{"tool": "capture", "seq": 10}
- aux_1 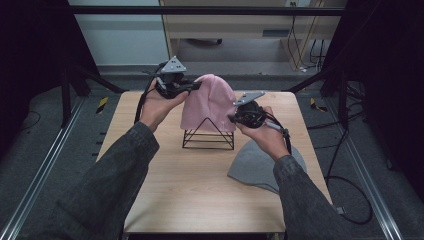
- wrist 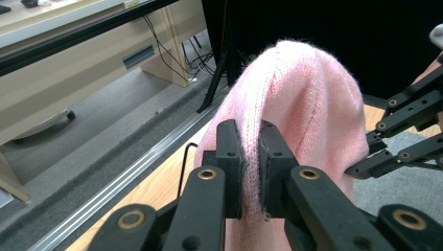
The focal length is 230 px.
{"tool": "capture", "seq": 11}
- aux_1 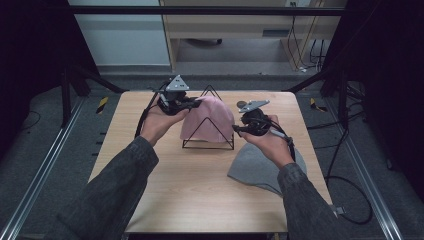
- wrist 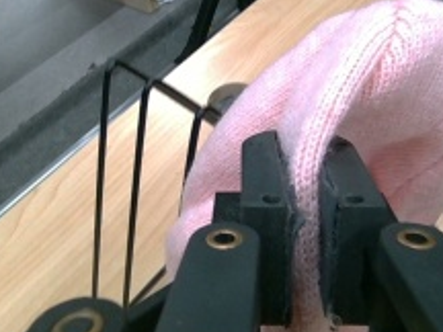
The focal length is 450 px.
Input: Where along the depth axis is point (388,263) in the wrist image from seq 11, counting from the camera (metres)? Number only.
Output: 0.07
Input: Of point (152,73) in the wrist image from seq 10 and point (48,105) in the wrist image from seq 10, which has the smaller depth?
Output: point (48,105) in the wrist image from seq 10
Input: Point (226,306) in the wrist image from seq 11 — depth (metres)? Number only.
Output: 0.06
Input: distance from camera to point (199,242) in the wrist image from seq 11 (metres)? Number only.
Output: 0.07
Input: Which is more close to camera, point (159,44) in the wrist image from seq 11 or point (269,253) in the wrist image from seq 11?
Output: point (269,253) in the wrist image from seq 11
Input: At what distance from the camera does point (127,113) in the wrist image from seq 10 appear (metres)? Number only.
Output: 1.56
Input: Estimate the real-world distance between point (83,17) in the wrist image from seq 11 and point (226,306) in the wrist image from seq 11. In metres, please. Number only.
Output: 1.79
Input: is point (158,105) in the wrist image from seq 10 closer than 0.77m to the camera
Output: No.
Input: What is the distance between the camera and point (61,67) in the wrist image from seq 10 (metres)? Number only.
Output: 1.06
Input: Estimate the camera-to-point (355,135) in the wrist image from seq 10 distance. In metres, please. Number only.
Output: 0.18
